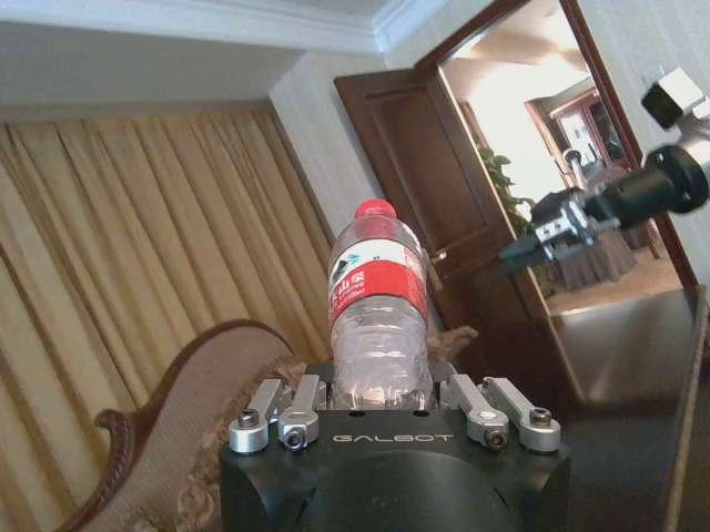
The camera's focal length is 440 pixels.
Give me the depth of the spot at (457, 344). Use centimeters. roughly 145.7 centimeters
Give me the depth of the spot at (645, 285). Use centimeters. roughly 236.6 centimeters
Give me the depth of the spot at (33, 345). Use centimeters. roughly 182.7 centimeters
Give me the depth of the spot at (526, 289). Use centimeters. roughly 278.8 centimeters
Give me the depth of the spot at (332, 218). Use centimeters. roughly 265.7 centimeters
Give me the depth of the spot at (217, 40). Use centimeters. roughly 196.0 centimeters
